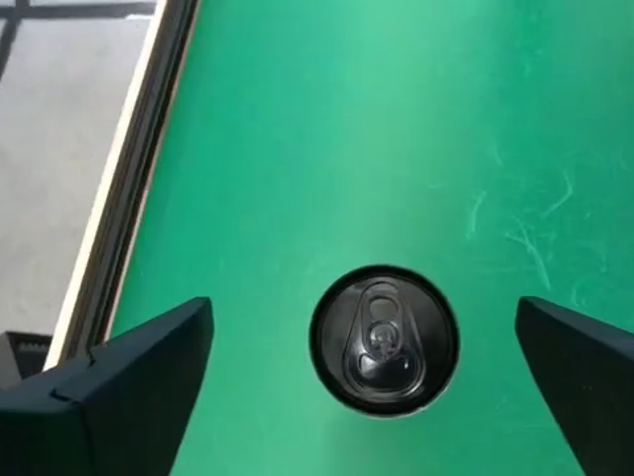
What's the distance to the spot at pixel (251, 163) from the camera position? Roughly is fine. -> Approximately 38 cm
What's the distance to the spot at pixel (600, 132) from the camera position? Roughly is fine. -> Approximately 32 cm
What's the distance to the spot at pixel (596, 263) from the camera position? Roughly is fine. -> Approximately 29 cm
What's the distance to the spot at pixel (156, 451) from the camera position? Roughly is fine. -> Approximately 8 cm
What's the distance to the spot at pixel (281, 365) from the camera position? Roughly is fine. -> Approximately 31 cm
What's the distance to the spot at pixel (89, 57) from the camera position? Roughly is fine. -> Approximately 163 cm
